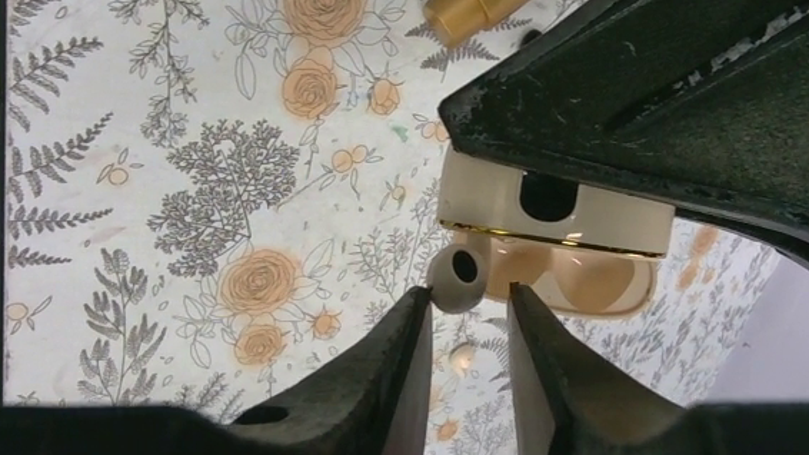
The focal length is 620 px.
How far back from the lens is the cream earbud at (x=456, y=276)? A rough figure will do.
about 0.14 metres

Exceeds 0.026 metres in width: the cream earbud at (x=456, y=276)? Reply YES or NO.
NO

